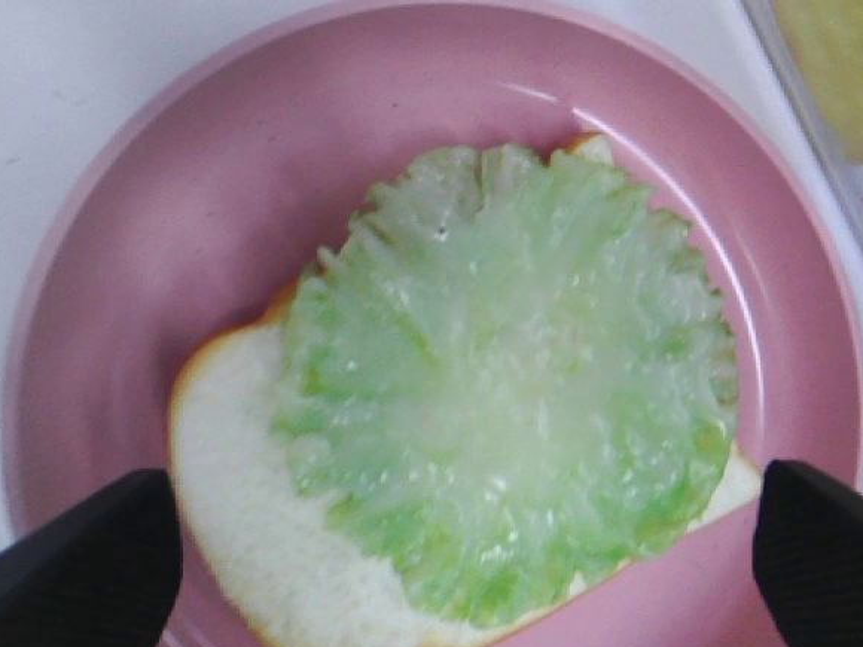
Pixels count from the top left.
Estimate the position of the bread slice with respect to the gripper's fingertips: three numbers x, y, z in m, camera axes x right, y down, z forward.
(-0.033, 0.033, 0.051)

